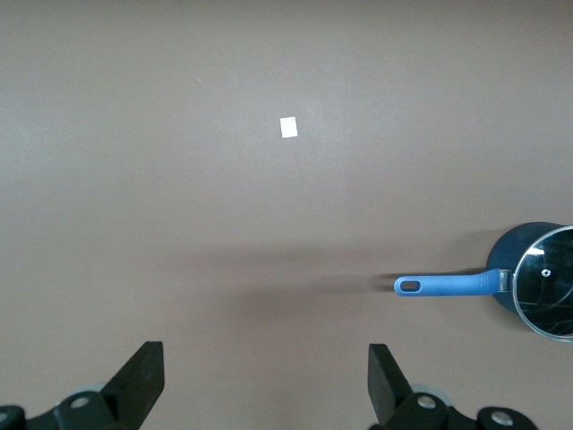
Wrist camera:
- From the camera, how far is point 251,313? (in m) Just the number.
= 0.594
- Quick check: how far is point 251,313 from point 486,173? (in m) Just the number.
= 0.452
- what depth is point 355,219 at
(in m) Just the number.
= 0.570
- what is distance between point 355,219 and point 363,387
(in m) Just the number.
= 0.298
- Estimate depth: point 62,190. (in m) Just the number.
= 0.575
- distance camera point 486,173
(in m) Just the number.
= 0.556
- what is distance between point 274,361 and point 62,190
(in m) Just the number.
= 0.462
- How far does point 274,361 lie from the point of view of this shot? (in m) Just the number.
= 0.604
